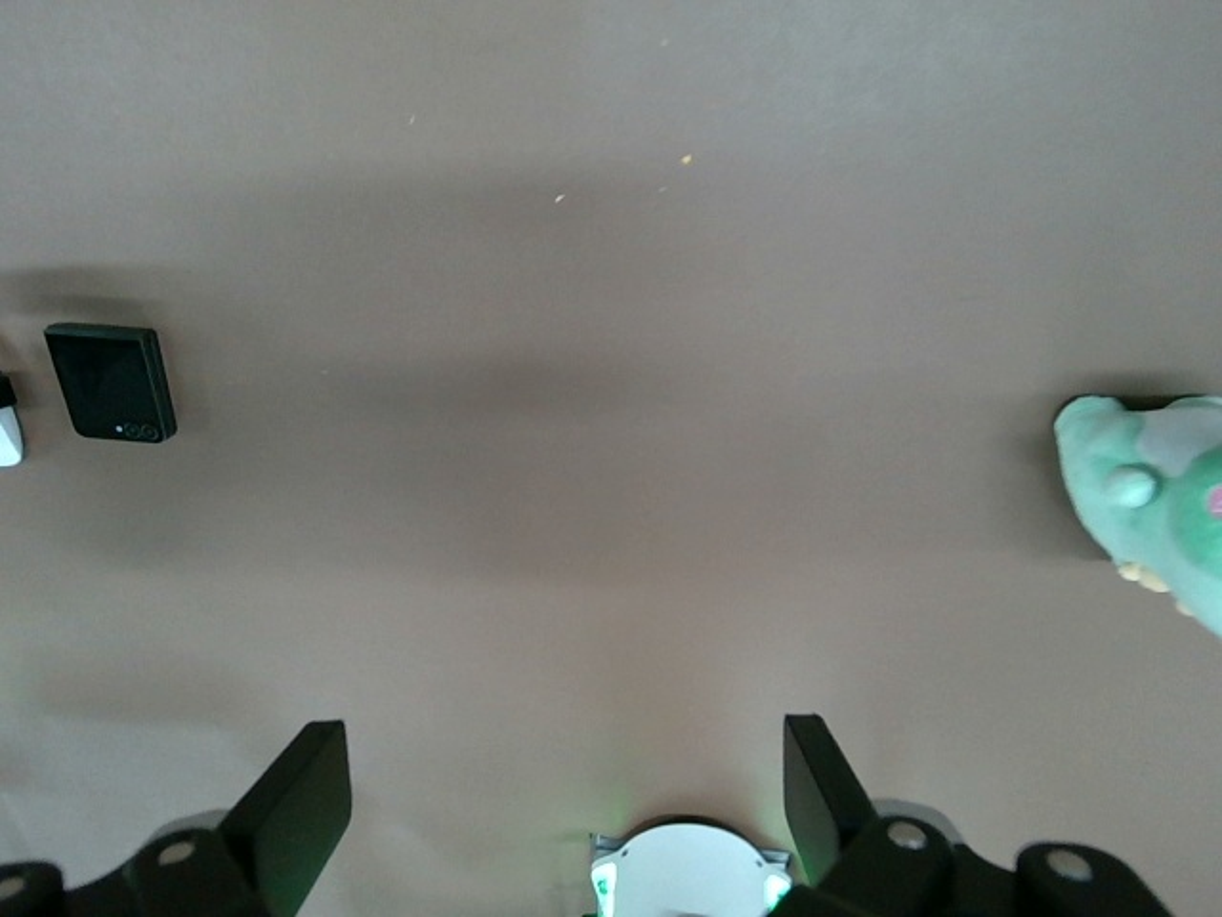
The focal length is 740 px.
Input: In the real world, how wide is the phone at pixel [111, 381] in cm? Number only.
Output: 7.6
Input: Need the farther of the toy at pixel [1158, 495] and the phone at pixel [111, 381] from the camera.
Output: phone
